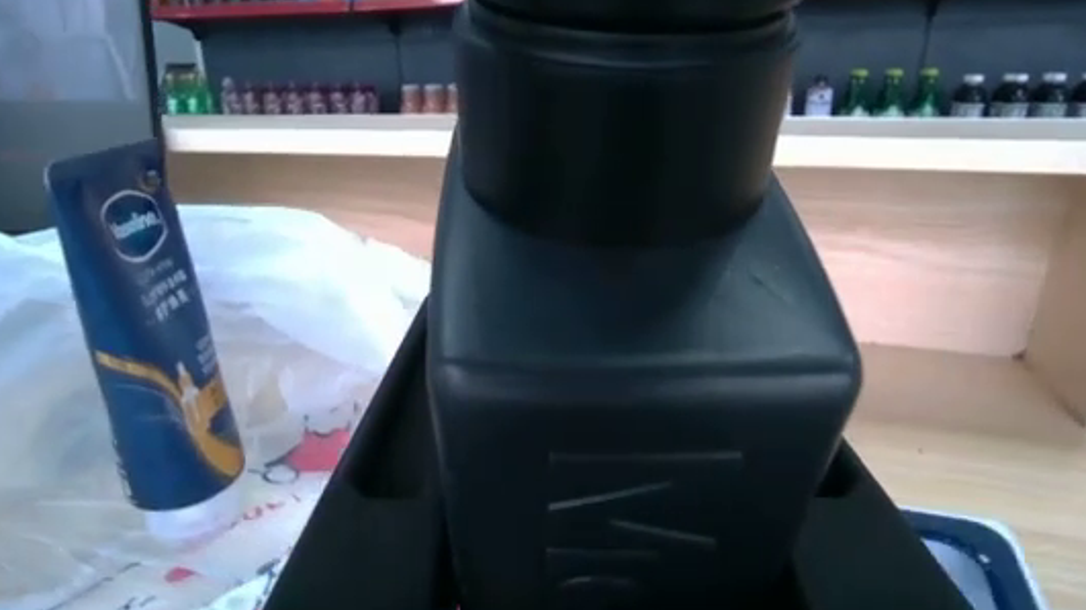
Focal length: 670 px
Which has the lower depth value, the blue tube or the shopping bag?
Checking the blue tube against the shopping bag, the one with less depth is the blue tube.
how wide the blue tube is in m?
The true width of the blue tube is 0.060 m.
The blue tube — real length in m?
The maximum extent of the blue tube is roughly 0.171 m.
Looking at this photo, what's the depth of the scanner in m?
The depth of the scanner is 0.231 m.
